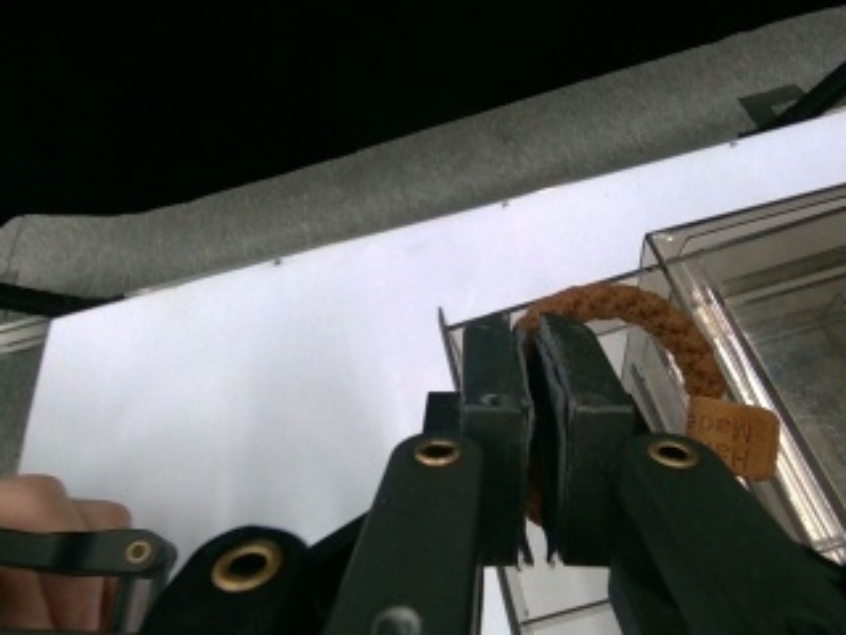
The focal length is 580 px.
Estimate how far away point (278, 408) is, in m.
0.266
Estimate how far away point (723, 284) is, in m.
0.164
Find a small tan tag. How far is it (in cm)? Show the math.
Pixel: (736, 429)
Edges: (687, 430), (775, 447)
Size in the image = √((775 - 687)² + (447 - 430)²) = 90 px
Physical size ≈ 1.3 cm
Distance from the camera = focal length × physical size / size in the image = 580 × 1.3 / 90 = 8.4 cm
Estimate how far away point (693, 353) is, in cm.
9.0
